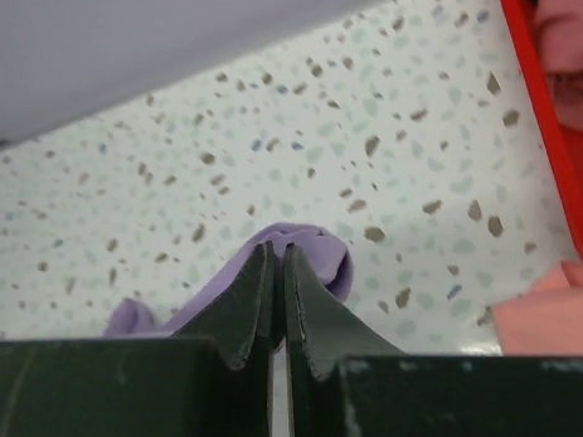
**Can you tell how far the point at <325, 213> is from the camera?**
About 53.2 centimetres.

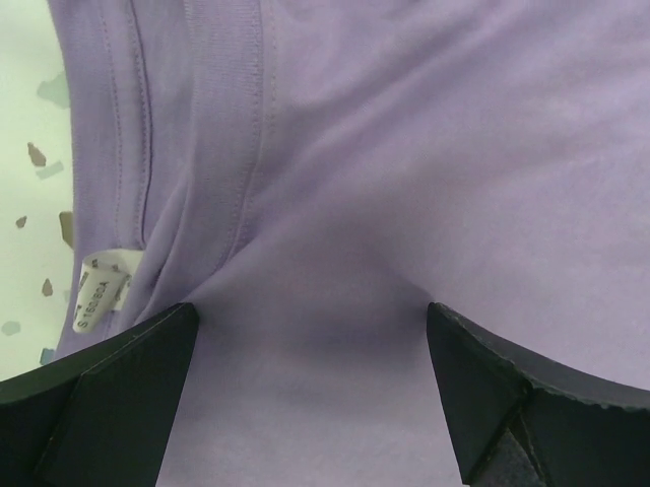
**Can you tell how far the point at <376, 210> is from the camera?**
About 13.8 centimetres.

